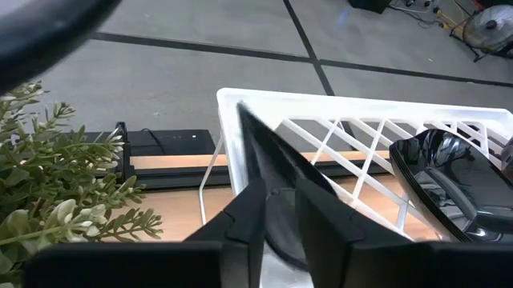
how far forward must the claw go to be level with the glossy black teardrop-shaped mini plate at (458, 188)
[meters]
0.057 m
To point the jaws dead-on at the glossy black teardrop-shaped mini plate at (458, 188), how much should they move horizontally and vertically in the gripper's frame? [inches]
4.9 in right / 1.2 in down
